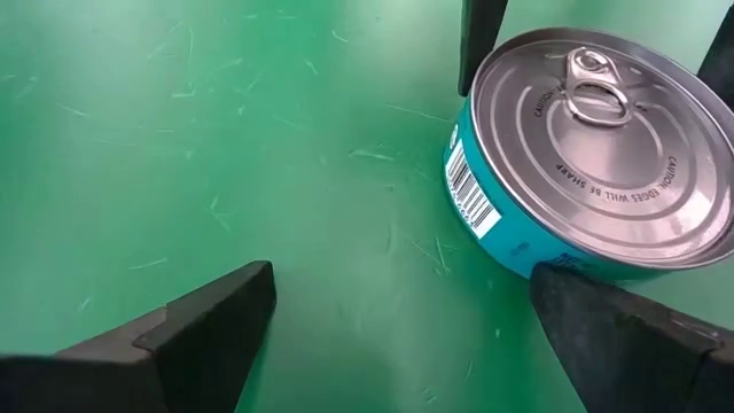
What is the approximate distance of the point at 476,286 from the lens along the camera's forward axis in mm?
113

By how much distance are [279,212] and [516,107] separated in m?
0.075

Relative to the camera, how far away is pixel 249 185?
4.71 inches

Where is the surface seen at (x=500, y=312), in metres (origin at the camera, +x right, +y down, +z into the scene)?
(0.039, 0.031, 0.111)

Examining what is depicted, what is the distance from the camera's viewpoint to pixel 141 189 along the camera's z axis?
0.115 metres

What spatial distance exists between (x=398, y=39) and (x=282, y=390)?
0.140 meters

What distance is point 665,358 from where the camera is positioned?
64 mm

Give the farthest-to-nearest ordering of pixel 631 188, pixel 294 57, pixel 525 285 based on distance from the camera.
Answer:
pixel 294 57, pixel 525 285, pixel 631 188

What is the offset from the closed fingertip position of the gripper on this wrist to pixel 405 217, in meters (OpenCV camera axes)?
(0.001, -0.017, 0.012)

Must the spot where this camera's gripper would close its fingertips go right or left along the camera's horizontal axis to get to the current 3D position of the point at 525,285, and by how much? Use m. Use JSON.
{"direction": "right", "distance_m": 0.038}

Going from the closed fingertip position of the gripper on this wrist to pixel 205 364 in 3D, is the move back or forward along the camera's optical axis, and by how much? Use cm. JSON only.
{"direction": "back", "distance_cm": 3.9}

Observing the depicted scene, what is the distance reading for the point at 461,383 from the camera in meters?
0.101

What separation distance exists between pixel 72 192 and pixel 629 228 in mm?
155

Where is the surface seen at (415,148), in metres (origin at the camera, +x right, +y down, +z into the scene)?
(0.016, -0.022, 0.134)

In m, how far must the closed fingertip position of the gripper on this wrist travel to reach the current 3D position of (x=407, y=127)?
0.057

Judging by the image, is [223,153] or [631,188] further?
[223,153]

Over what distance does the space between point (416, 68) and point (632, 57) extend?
7.4cm

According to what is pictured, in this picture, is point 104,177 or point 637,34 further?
point 637,34

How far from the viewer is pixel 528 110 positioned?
0.098 meters

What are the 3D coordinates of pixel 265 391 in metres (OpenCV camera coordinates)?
(-0.027, 0.047, 0.095)

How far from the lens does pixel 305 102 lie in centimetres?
13.7

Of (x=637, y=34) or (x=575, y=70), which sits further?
(x=637, y=34)

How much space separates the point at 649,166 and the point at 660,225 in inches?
0.66

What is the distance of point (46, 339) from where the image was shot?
0.094 metres

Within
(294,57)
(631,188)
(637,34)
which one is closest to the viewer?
(631,188)

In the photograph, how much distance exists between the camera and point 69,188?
0.113 metres

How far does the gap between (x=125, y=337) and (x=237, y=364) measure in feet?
0.095
